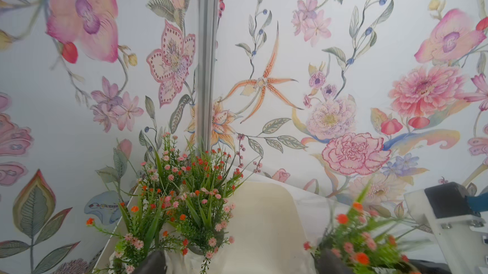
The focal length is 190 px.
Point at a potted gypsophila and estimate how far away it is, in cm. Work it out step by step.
Pixel: (205, 208)
Opposite edges: (177, 210), (230, 218)
Apparent size = √((230 - 177)² + (218 - 210)²) = 54 px
True size ≈ 8.6 cm
Distance = focal length · true size / apparent size = 190 · 8.6 / 54 = 30.3 cm
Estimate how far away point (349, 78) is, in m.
0.434
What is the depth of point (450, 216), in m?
0.175
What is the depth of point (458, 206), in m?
0.176
